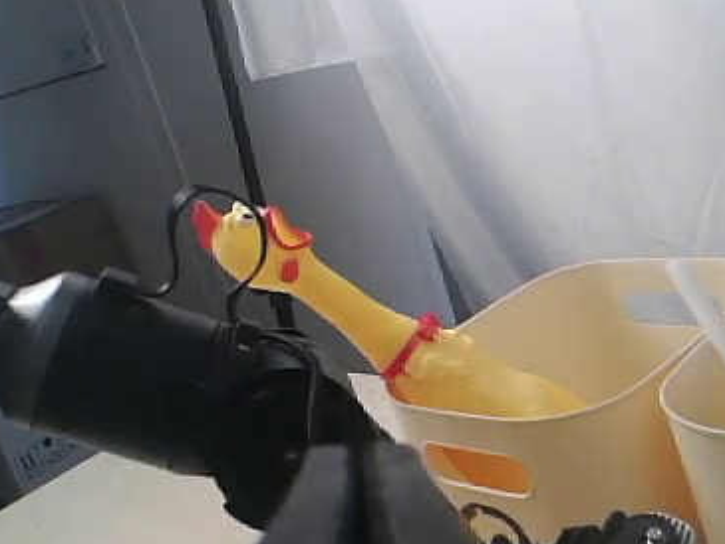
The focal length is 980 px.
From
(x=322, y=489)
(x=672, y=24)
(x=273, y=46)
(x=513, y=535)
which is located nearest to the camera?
(x=322, y=489)

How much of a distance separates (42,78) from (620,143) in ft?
5.037

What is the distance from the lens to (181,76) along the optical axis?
69.16 inches

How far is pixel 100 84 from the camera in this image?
6.404 ft

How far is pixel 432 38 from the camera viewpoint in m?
1.067

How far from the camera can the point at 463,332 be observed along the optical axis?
0.682m

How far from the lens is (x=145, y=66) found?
1825 millimetres

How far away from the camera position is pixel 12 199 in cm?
239.7

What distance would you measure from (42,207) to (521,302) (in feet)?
4.985

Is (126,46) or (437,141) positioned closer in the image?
(437,141)

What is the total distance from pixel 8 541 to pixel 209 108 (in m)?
0.990

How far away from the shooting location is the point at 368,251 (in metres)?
1.421

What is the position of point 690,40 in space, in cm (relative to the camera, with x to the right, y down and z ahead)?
(27.6, -19.5, 82.5)

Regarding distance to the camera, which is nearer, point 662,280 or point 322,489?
point 322,489

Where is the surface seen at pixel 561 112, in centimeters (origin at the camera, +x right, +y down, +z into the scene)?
(19.5, -15.7, 95.7)

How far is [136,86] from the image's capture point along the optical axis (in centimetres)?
187.1

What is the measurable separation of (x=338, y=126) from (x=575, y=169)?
0.473m

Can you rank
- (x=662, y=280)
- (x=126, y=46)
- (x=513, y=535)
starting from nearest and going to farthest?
(x=513, y=535) < (x=662, y=280) < (x=126, y=46)

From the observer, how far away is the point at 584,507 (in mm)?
530

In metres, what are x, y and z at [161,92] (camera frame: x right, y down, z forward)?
(-0.374, -0.335, 1.817)

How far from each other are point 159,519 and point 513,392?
393 millimetres

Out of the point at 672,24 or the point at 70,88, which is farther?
the point at 70,88

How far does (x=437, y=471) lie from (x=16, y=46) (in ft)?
6.024
